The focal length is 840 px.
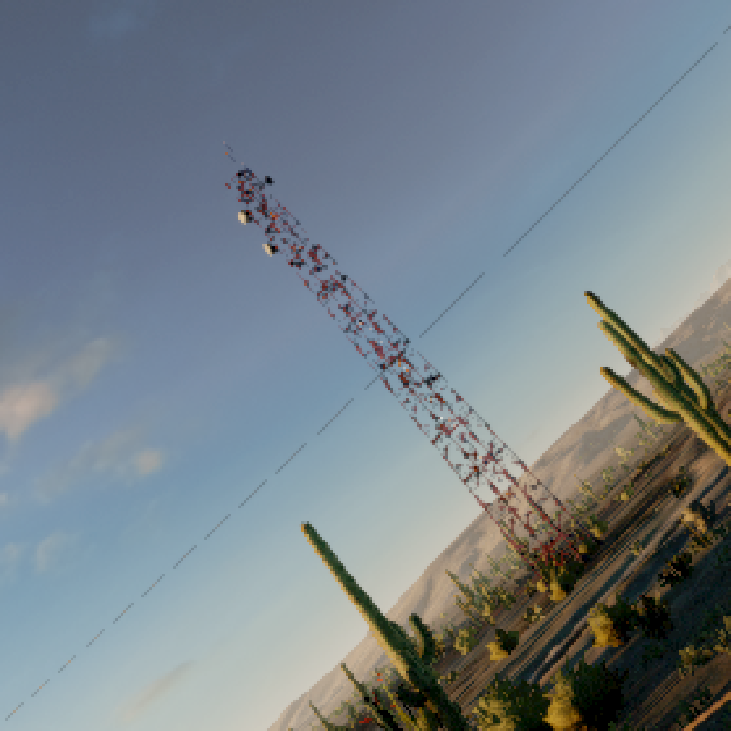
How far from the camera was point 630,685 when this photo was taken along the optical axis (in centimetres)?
2247

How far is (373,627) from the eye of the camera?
28.6 metres

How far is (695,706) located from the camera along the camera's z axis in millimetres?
16897

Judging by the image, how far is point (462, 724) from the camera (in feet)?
90.2

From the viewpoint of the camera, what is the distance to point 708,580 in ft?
82.7

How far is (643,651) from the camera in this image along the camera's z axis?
24.7 m

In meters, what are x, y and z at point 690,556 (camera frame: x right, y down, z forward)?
(11.25, 6.38, 28.74)

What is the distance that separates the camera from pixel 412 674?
27.2 m

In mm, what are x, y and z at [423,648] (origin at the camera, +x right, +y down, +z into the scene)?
(2173, 8462, 28355)

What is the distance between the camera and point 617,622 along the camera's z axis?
91.8 feet

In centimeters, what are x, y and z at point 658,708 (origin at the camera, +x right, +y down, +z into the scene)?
(645, 716, 1875)

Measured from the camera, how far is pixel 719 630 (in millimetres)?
19942
